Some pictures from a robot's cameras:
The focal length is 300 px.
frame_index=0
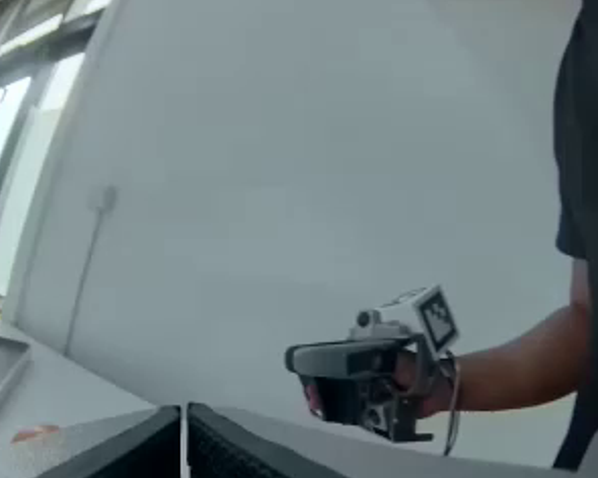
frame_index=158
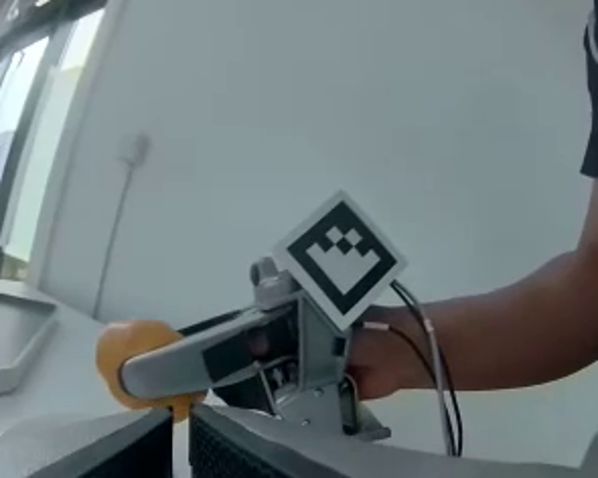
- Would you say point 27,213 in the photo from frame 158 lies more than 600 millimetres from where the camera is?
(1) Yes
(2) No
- 1
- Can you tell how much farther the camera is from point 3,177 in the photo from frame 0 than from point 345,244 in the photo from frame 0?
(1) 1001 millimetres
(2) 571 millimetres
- 2
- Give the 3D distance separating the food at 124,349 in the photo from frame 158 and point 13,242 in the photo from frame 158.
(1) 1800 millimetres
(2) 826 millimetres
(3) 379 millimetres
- 1
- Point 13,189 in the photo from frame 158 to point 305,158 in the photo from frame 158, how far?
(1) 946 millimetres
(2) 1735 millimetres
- 2
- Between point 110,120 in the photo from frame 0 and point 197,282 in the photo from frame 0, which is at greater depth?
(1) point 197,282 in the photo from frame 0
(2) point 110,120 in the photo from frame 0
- 2
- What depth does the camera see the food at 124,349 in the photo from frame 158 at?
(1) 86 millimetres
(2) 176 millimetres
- 2
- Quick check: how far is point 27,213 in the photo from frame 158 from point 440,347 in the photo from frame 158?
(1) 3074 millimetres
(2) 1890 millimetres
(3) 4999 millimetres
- 2
